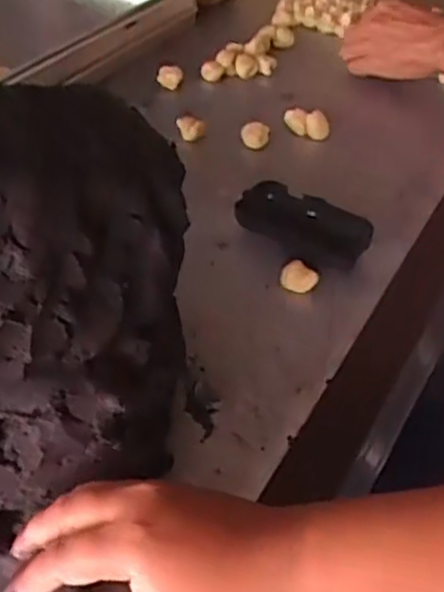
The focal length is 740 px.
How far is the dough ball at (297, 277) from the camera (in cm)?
58.4
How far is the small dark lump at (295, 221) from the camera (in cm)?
61.6
